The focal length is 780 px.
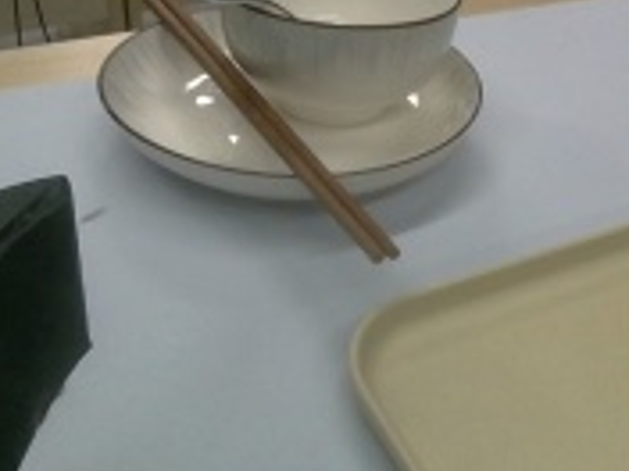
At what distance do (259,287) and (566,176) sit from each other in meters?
0.16

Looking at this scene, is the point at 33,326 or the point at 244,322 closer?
the point at 33,326

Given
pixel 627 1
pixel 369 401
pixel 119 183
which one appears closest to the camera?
pixel 369 401

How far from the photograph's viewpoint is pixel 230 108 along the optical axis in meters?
0.38

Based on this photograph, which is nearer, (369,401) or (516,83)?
(369,401)

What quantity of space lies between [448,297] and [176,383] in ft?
0.32

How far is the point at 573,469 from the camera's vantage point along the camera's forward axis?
231mm

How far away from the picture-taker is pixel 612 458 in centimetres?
23.4

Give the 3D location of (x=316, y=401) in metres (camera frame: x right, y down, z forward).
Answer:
(0.001, 0.052, 0.252)

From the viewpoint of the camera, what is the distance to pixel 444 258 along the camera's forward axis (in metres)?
0.31

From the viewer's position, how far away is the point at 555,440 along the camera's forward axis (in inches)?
9.36

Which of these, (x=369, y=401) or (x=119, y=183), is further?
(x=119, y=183)

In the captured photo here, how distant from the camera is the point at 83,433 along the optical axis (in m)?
0.24

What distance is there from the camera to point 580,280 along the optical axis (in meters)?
0.30

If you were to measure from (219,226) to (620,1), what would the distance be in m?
0.38

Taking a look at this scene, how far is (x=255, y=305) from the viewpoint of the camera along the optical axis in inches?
11.26

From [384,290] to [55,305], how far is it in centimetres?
21.3

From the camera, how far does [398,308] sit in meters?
0.27

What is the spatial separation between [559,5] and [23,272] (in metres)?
0.52

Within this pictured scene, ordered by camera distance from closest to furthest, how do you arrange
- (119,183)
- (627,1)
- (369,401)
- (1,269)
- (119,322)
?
(1,269), (369,401), (119,322), (119,183), (627,1)

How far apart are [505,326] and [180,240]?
0.13 metres

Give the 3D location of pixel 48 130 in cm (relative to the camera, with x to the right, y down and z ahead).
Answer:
(-12.9, -5.2, 37.9)

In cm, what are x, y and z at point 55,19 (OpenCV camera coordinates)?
(-43.6, -36.5, 129.6)
